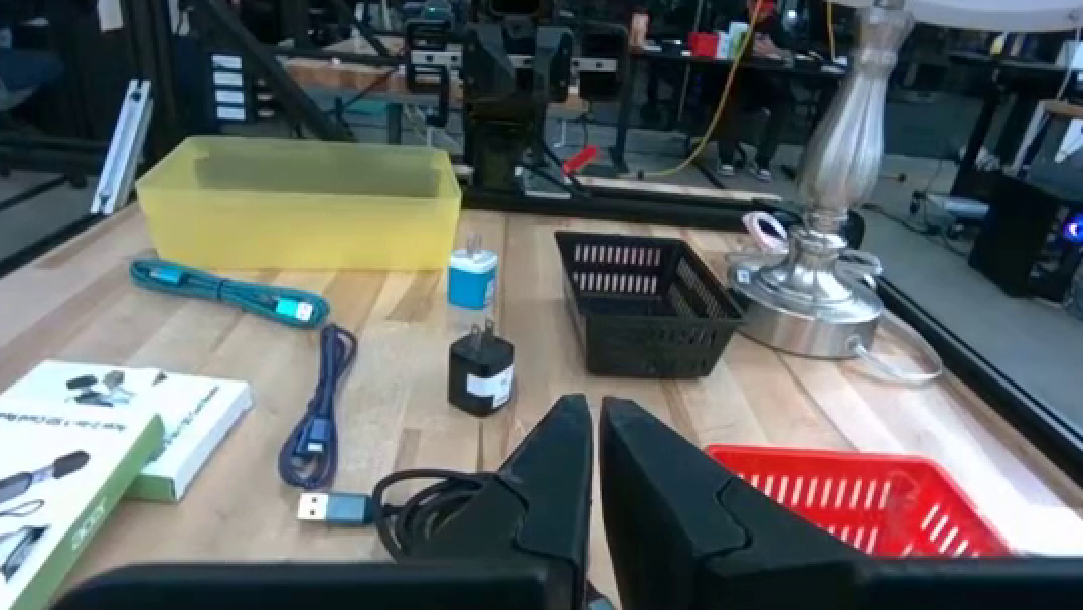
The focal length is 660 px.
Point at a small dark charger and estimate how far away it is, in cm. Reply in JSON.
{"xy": [482, 353], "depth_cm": 38.4}
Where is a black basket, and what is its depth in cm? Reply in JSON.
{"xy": [625, 284], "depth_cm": 55.9}
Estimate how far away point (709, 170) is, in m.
4.041
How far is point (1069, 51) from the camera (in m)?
3.471
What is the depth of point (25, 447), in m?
0.286
